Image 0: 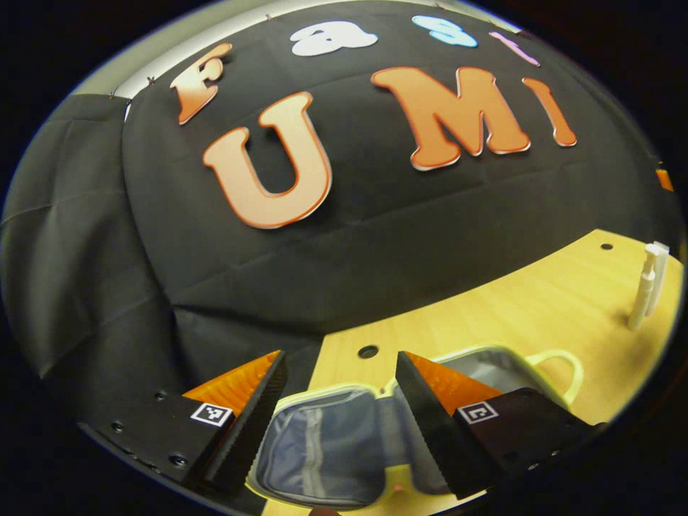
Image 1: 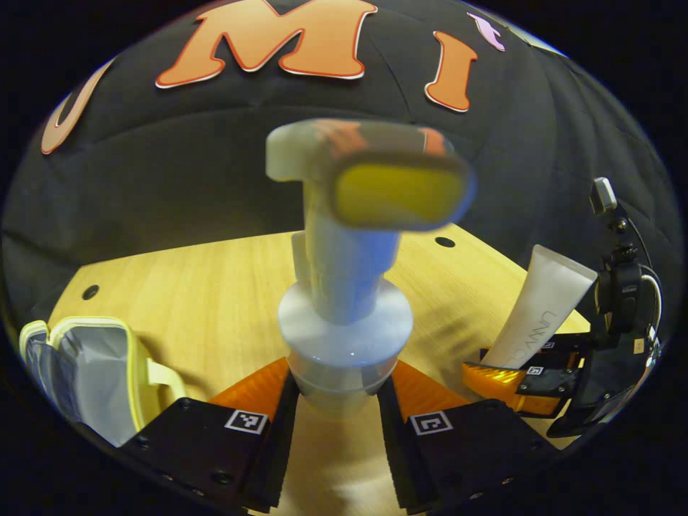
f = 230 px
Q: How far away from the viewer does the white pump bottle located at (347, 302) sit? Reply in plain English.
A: 7.1 centimeters, roughly.
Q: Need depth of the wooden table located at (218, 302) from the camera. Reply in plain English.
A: Looks like 30.0 centimeters.
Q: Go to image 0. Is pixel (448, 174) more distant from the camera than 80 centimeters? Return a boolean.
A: false
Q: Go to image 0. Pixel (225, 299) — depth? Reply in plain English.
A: Maybe 57.8 centimeters.
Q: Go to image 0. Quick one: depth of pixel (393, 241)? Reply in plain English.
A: Its depth is about 53.7 centimeters.
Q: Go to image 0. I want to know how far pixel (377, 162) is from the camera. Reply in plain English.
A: It's 46.5 centimeters away.
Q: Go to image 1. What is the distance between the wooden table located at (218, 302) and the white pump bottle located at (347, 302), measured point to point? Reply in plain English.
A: Roughly 30.4 centimeters.
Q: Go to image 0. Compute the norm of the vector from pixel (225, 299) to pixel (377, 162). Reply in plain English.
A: My estimate is 57.3 centimeters.
